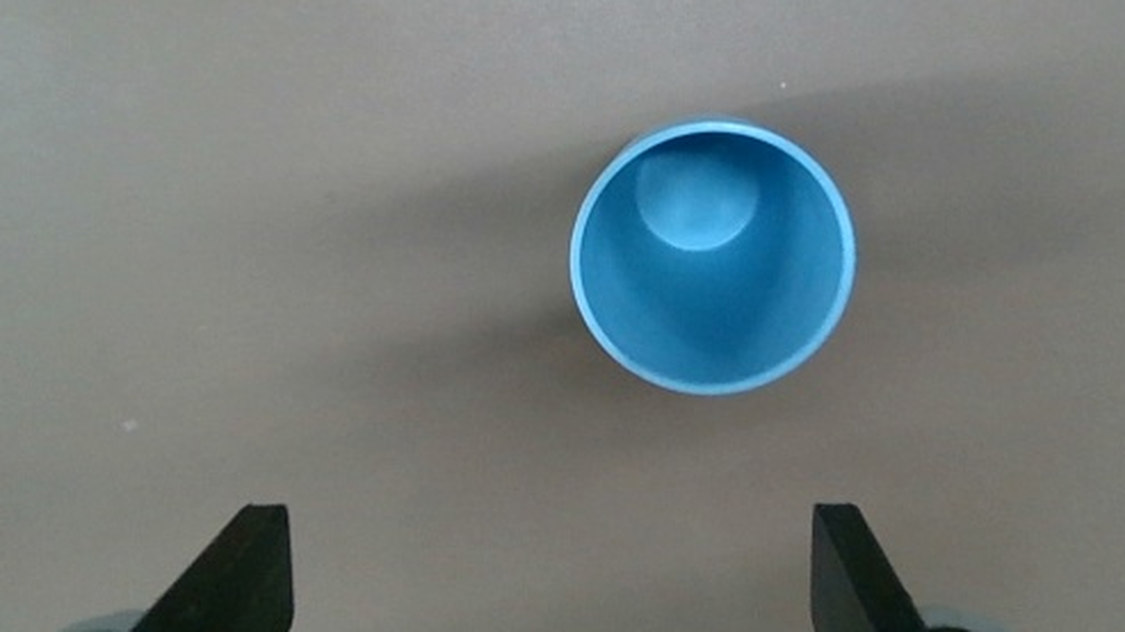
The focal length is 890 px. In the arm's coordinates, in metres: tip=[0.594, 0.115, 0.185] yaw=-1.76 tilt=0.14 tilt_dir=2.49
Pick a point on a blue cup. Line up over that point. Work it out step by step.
Blue cup: at (710, 236)
Spot straight below the gripper: (596, 324)
Error right in the picture ~ 0.038 m
Error up in the picture ~ 0.003 m
Picture right, in the arm's axes = (cos(yaw), sin(yaw)) = (cos(-1.76), sin(-1.76)) = (-0.188, -0.982)
Picture up, in the arm's axes = (-sin(yaw), cos(yaw)) = (0.982, -0.188)
Move = error right * picture right + error up * picture up = 0.038 * (-0.188, -0.982) + 0.003 * (0.982, -0.188) = (-0.004, -0.038) m
Goal = tip + move = (0.594, 0.115) + (-0.004, -0.038) = (0.590, 0.077) m
Length of the move = sqrt((-0.004)**2 + (-0.038)**2) = 0.038 m
Lined up before the move (within 0.02 m)? 0.038 >= 0.02, so no
